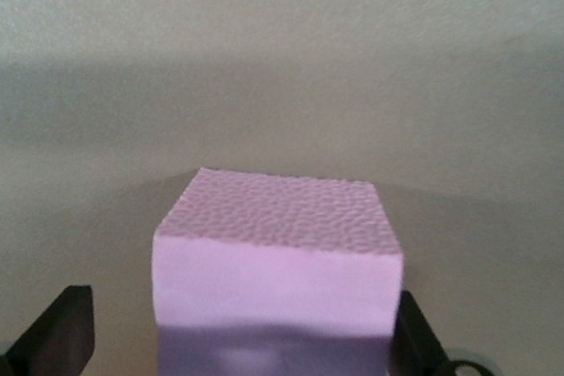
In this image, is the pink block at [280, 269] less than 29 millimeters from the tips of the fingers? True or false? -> False
